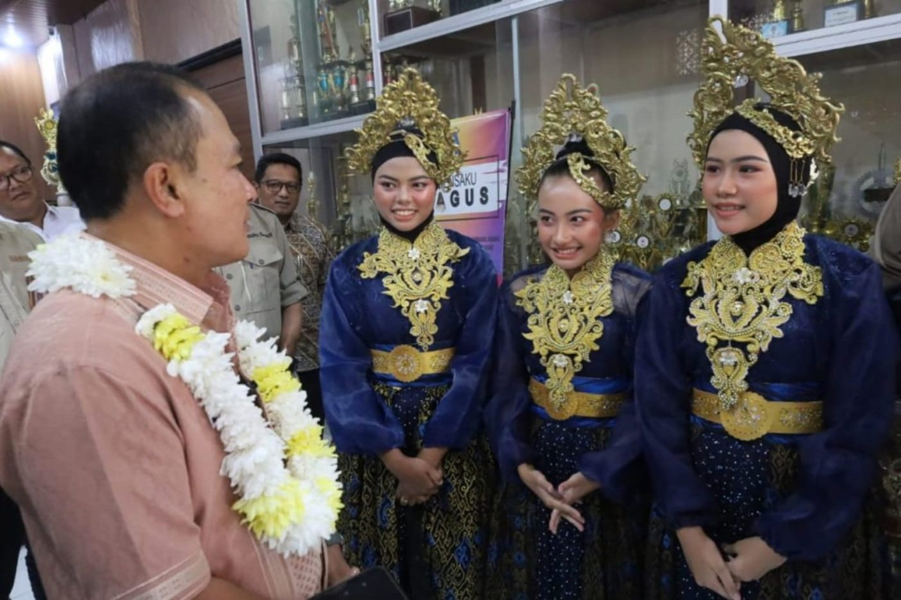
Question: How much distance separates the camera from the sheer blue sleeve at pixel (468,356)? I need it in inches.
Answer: I'd estimate 62.4 inches.

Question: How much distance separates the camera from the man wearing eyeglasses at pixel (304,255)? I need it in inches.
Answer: I'd estimate 94.4 inches.

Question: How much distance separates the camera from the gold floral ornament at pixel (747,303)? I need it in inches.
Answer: I'd estimate 49.8 inches.

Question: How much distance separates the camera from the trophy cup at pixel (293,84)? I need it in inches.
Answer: I'd estimate 120.9 inches.

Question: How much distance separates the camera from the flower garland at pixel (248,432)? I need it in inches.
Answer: I'd estimate 37.5 inches.

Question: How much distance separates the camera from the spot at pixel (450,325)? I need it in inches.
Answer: I'd estimate 63.7 inches.

